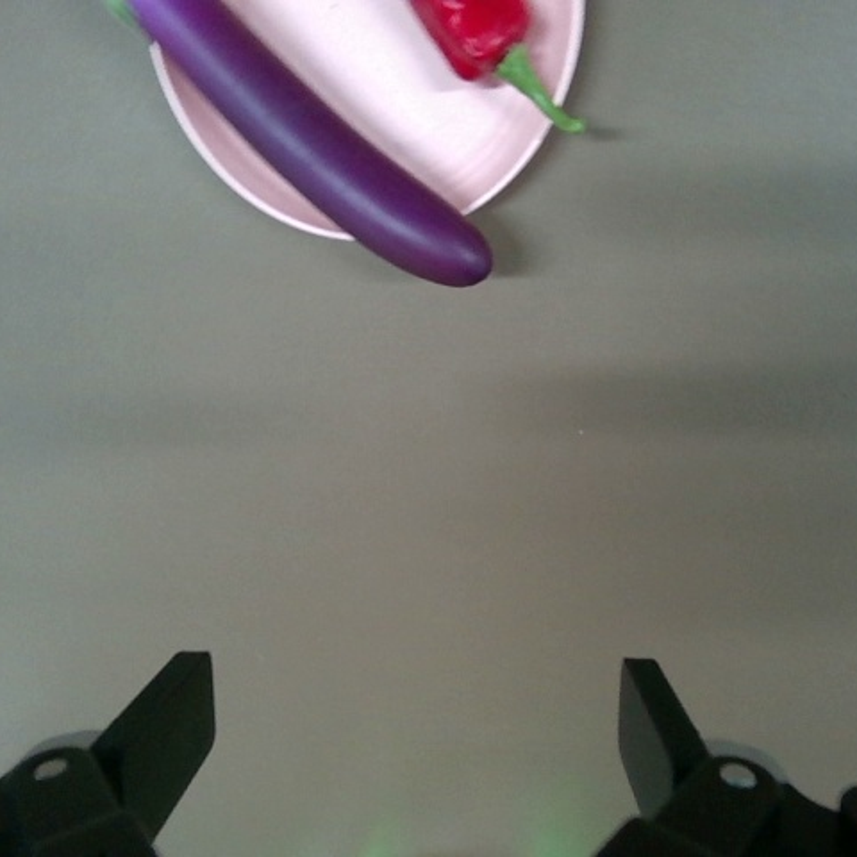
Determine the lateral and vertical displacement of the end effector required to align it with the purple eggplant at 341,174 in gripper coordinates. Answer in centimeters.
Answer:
Move the gripper 4.2 centimeters to the left and 16.4 centimeters up.
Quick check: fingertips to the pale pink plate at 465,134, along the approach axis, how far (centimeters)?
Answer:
19.0 centimeters.
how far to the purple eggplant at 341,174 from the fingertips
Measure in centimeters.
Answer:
I'd put it at 22.6 centimeters.
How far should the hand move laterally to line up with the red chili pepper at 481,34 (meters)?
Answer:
Around 0.019 meters to the right.
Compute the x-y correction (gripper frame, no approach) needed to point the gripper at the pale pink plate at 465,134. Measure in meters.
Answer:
To line the gripper up with the pale pink plate at 465,134 in its own frame, it should move 0.012 meters to the right and 0.193 meters up.
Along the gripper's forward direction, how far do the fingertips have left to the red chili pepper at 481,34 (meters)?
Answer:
0.146 meters ahead.
